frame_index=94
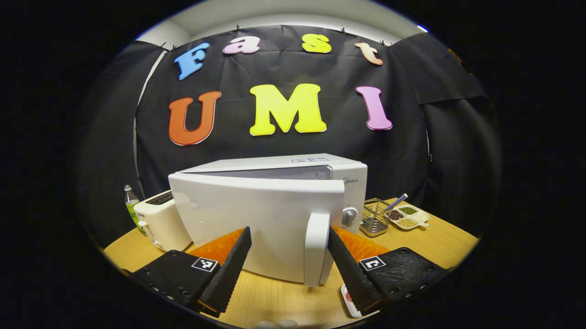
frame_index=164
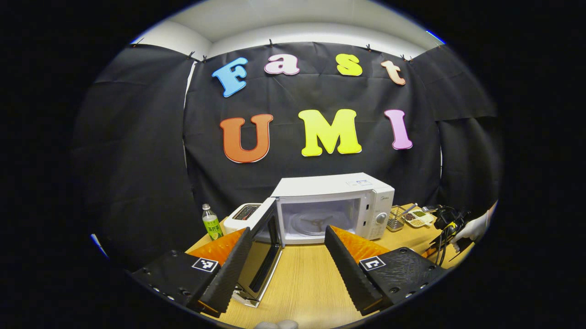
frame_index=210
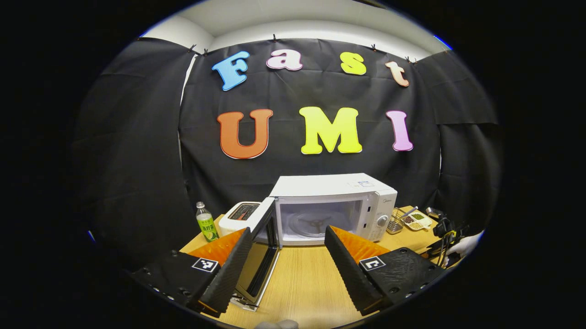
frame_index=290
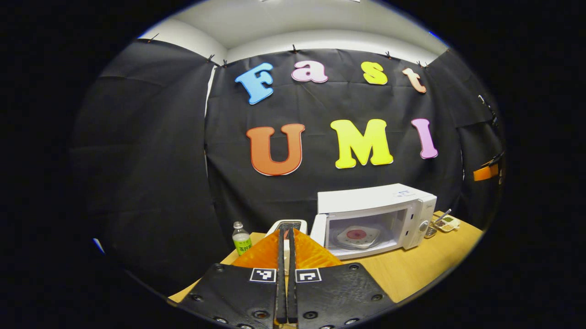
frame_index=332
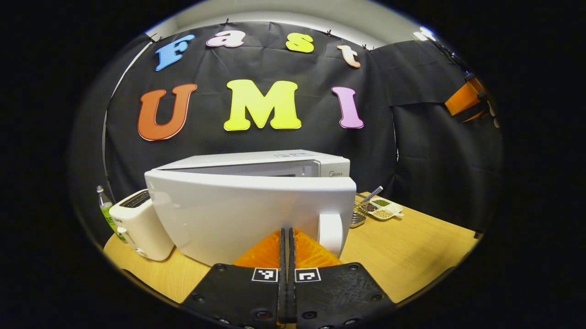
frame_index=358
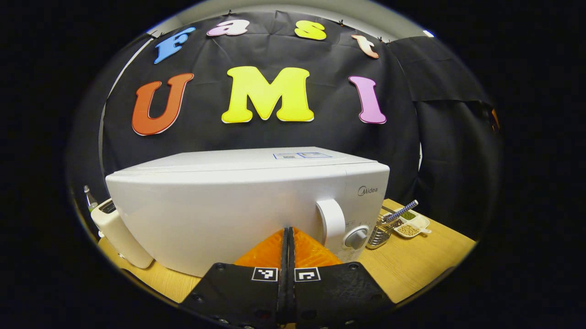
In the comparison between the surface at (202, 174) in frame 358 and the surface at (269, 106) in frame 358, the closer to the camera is the surface at (202, 174) in frame 358.
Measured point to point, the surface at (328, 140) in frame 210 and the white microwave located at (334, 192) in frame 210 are 42 centimetres apart.
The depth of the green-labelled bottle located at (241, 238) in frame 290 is 38 centimetres.
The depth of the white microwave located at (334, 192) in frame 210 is 39 centimetres.
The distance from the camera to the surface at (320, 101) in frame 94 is 61 centimetres.
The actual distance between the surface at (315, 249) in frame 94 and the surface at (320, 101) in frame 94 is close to 67 centimetres.
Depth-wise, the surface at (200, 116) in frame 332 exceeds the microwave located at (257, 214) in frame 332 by 35 centimetres.
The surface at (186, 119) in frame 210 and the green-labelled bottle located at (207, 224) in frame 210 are 65 centimetres apart.
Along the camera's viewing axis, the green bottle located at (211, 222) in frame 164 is 43 centimetres out.
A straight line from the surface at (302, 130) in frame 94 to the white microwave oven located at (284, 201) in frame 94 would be 52 centimetres long.
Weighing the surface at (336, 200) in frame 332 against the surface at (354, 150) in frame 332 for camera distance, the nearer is the surface at (336, 200) in frame 332.
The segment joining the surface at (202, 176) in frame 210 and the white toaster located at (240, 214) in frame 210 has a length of 46 centimetres.
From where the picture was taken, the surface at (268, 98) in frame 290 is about 72 centimetres away.
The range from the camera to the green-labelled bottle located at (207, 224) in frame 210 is 40 centimetres.
